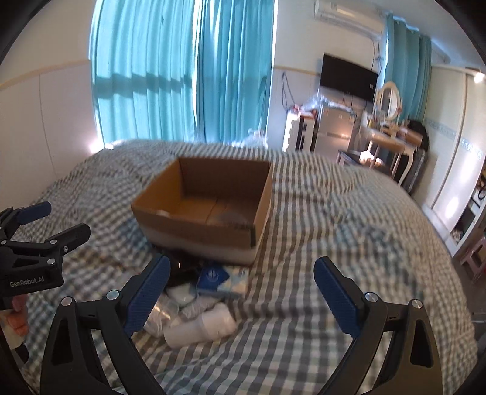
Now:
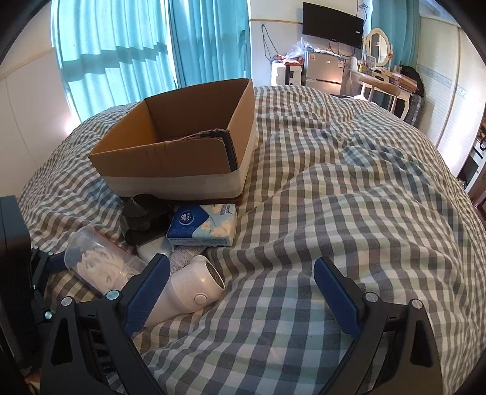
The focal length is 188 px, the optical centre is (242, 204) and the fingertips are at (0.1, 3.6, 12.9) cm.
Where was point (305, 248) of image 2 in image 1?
[294, 308]
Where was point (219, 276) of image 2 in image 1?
[234, 318]
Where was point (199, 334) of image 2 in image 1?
[221, 355]
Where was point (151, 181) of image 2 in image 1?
[186, 242]
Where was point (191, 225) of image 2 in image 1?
[216, 282]
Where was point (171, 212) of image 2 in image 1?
[199, 268]
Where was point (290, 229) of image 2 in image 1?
[286, 293]
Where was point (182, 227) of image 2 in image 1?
[209, 283]
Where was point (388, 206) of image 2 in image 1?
[359, 282]
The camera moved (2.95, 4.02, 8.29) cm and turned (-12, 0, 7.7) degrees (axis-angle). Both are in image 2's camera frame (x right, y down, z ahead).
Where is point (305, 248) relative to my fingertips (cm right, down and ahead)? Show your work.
Same point in image 1: (294, 308)
Lens distortion: too large to triangulate
Depth by eye ≈ 14.1 cm
Right of the camera ≈ 5.0 cm
Down from the camera ≈ 3.5 cm
From the fingertips = (right, down, depth) - fingertips = (5.0, 3.5, 14.1) - (0.1, 3.6, 12.9) = (4.9, -0.1, 1.2) cm
Between the fingers? maybe
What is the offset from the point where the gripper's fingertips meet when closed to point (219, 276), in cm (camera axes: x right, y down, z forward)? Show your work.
Same point in image 1: (234, 318)
Lens distortion: too large to triangulate
Depth by eye ≈ 16.9 cm
Right of the camera ≈ -2.3 cm
Down from the camera ≈ 6.9 cm
From the fingertips = (right, down, depth) - fingertips = (-2.3, 6.9, 16.9) - (0.1, 3.6, 12.9) = (-2.4, 3.3, 4.0) cm
Between the fingers? no
